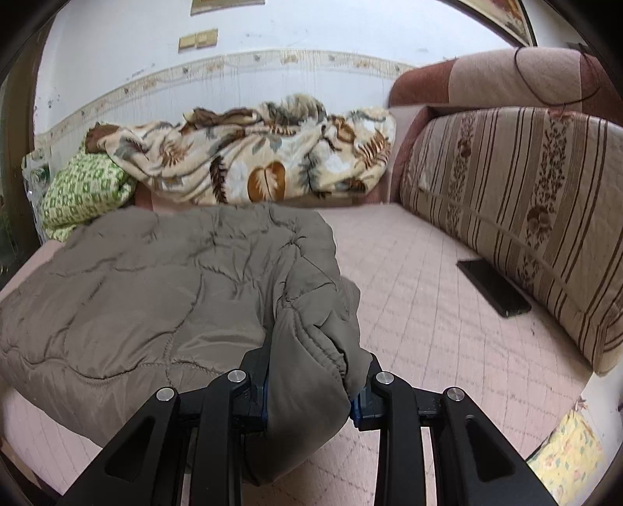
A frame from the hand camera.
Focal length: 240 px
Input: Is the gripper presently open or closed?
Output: The gripper is partly open, with grey fabric between its two jaws.
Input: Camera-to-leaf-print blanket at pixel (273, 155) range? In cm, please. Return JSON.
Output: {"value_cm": 61.6}
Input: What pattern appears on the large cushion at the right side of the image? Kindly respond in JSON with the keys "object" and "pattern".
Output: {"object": "cushion", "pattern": "stripes with floral bands"}
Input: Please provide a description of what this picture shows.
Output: A black two-jawed gripper holds a grey quilted item above a pale pink quilted surface, with a bundled patterned blanket, a striped cushion and a dark phone-like object nearby.
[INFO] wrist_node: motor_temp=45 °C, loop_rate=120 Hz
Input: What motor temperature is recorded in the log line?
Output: The recorded motor temperature is 45 °C.
